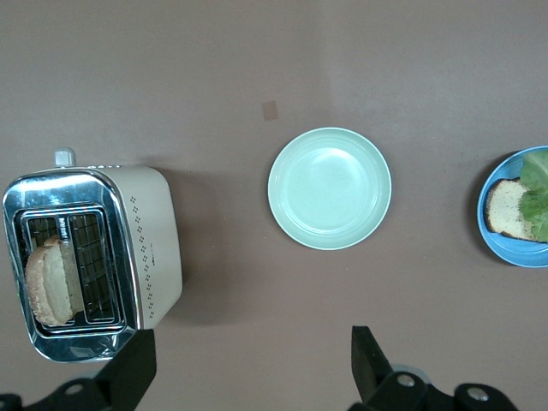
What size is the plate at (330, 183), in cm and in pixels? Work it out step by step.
Actual size: about 19.9 cm
Opposite edges: (268, 188), (390, 188)
Size in the image = 390 - 268 = 122 px
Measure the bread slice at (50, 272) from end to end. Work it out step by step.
Actual size: about 9.9 cm
Opposite edges: (45, 242), (60, 324)
Size in the image = sqrt((60 - 45)^2 + (324 - 242)^2) = 83 px
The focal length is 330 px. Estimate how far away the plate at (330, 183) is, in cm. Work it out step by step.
Depth = focal length * actual size / size in the image = 330 * 19.9 / 122 = 53.8 cm
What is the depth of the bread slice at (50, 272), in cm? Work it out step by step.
Depth = focal length * actual size / size in the image = 330 * 9.9 / 83 = 39.4 cm
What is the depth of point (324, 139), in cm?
53.5
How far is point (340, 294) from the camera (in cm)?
58.4
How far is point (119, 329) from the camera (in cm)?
41.9
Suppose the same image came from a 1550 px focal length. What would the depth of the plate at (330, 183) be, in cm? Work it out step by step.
Depth = focal length * actual size / size in the image = 1550 * 19.9 / 122 = 252.8 cm
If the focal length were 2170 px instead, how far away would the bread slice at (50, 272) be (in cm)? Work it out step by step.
Depth = focal length * actual size / size in the image = 2170 * 9.9 / 83 = 258.8 cm
